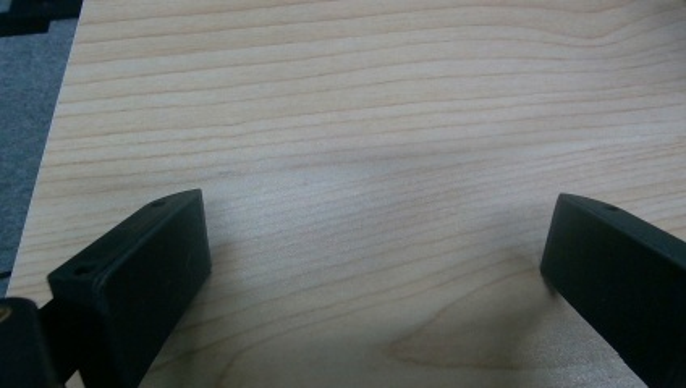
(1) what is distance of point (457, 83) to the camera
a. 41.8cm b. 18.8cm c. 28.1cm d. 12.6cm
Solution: d.
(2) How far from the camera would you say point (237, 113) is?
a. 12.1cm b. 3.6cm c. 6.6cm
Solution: a.
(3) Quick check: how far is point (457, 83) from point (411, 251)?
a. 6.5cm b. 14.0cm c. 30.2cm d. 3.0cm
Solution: a.
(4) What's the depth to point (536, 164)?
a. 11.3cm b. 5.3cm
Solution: a.
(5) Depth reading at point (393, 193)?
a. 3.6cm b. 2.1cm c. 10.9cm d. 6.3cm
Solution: c.
